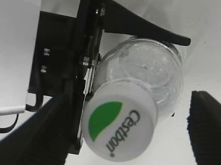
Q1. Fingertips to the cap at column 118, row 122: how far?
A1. My estimate: 0.9 cm.

